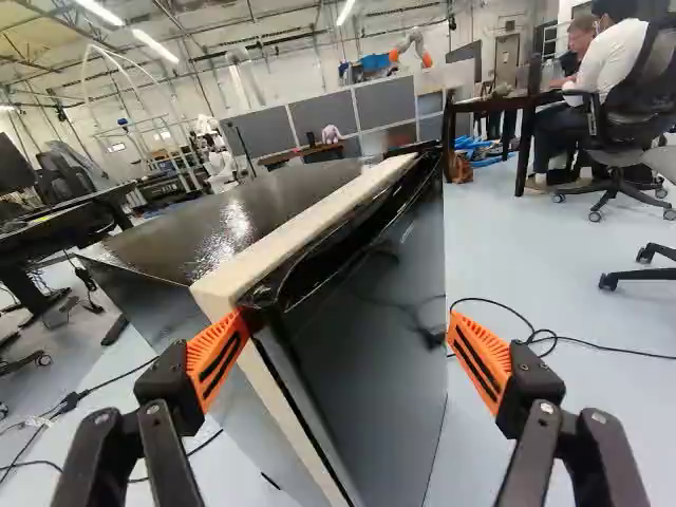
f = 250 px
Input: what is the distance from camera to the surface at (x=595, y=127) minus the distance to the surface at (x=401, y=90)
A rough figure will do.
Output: About -1.9m.
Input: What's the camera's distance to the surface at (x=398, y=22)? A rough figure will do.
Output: About 6.8m.
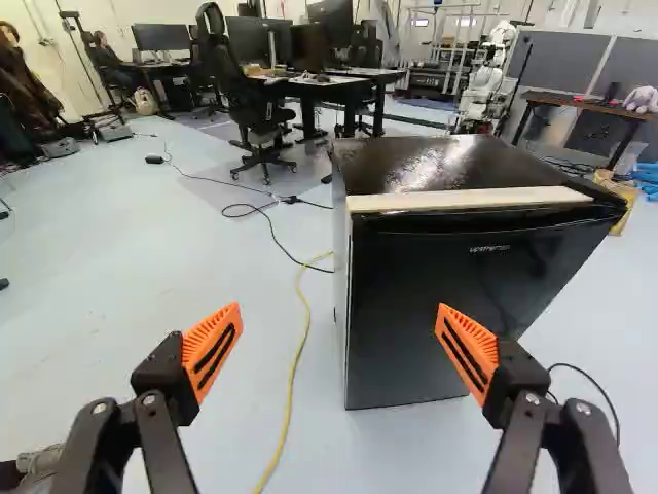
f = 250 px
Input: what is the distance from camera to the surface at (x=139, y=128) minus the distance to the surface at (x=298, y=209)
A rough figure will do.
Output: About 2.1m.
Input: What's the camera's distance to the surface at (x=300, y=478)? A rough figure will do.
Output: About 0.7m.
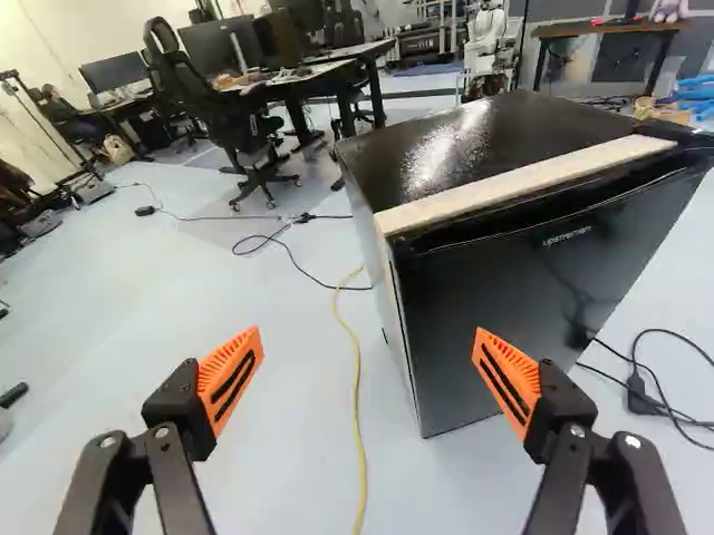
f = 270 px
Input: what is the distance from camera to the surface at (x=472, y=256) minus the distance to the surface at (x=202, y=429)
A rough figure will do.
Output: About 0.2m.
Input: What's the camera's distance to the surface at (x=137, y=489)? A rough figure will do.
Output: About 0.1m.
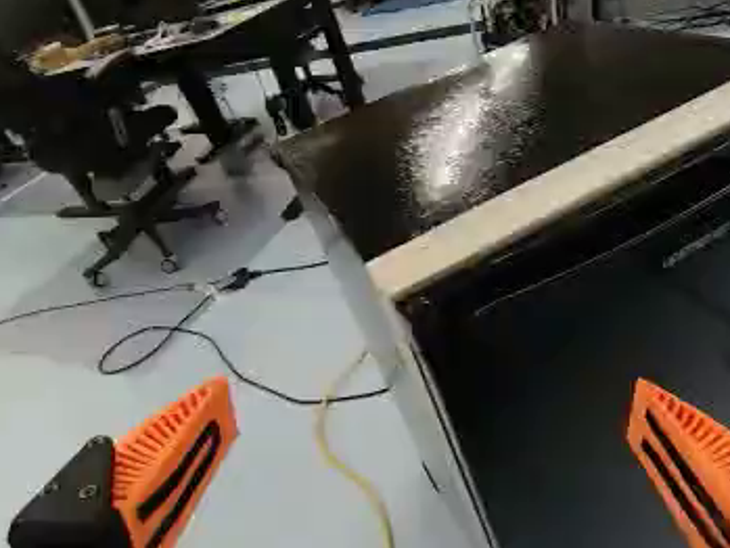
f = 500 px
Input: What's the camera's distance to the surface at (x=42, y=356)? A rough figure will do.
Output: About 2.0m.
